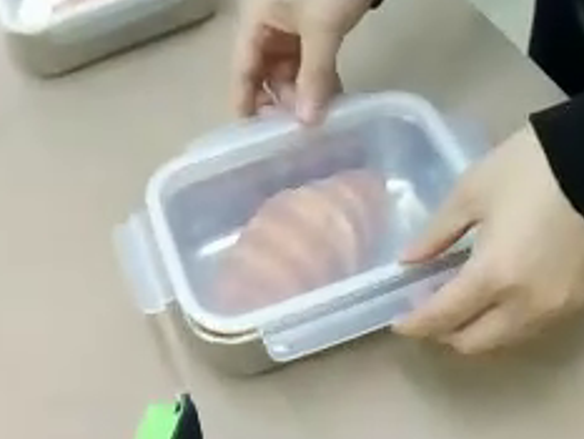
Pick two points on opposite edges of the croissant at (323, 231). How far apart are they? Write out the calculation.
Real size: about 10.9 cm
Opposite edges: (222, 265), (386, 211)
Size in pixels = sqrt((386 - 222)^2 + (265 - 211)^2) = 173 px
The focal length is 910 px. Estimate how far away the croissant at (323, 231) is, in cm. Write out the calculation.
Depth = focal length * real size / size in pixels = 910 * 10.9 / 173 = 57.3 cm
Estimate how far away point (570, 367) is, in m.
0.517
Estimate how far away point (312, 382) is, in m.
0.520
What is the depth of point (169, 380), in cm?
52.4
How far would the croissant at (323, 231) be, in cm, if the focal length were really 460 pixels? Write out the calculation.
Depth = focal length * real size / size in pixels = 460 * 10.9 / 173 = 29.0 cm
